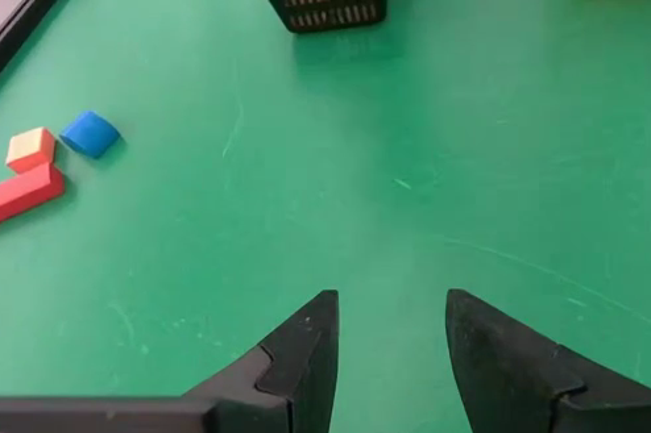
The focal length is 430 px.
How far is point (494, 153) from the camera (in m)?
0.27
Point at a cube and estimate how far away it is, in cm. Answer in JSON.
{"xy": [30, 144], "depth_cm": 34.3}
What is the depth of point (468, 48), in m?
0.32
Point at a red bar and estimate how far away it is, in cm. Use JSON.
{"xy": [30, 188], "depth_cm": 31.6}
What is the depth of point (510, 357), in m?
0.07
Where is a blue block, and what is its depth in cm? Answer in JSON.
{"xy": [90, 136], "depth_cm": 33.4}
